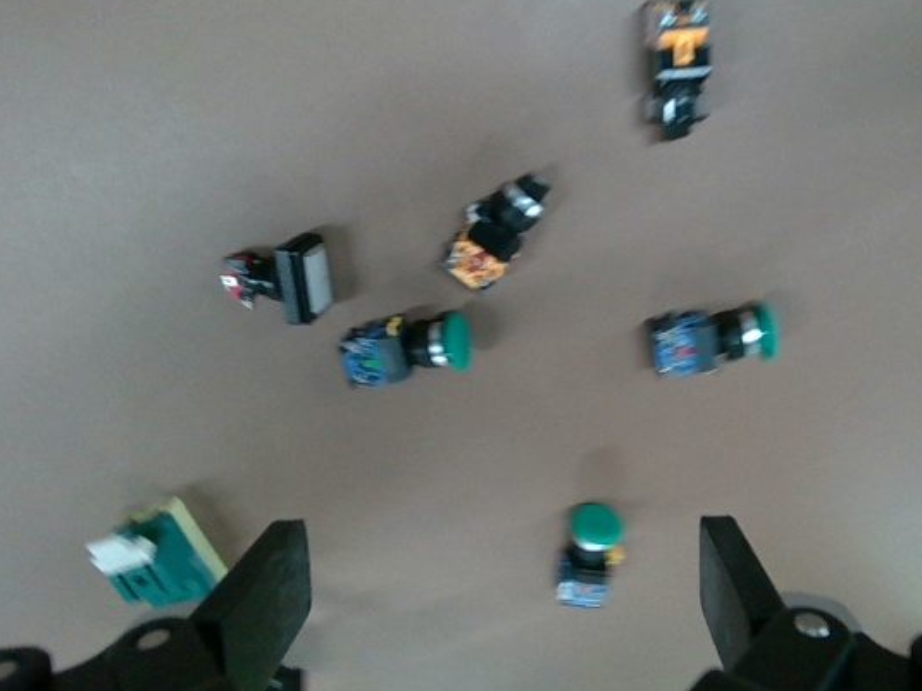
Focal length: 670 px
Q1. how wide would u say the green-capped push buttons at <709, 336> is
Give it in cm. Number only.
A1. 3.5

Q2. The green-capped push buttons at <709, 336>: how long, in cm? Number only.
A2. 8.3

